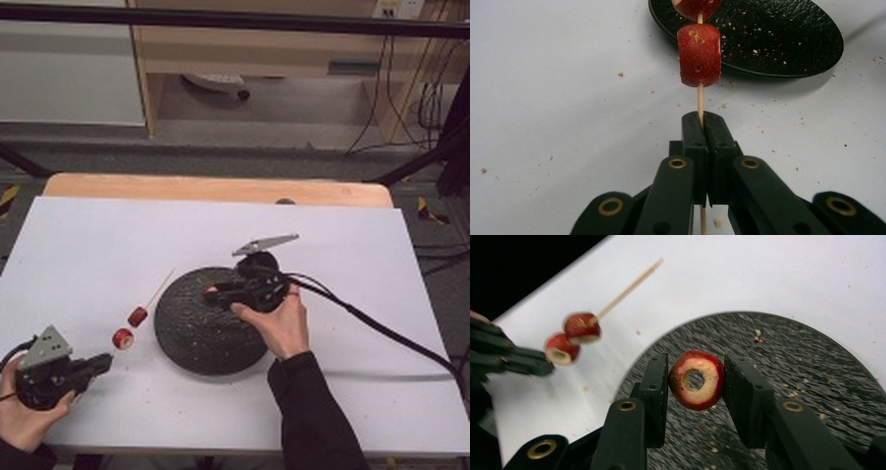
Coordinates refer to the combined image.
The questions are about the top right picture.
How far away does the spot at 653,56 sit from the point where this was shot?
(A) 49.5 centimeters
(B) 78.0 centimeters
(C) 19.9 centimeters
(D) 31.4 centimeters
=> C
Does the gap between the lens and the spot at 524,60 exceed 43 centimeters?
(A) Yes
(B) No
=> B
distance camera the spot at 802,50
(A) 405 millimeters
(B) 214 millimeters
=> B
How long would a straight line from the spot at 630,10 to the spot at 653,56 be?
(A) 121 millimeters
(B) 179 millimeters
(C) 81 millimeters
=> C
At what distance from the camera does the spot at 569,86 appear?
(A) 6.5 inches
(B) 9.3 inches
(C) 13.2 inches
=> A
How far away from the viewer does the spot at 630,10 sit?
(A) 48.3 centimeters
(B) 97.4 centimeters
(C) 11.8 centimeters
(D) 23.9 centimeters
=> D
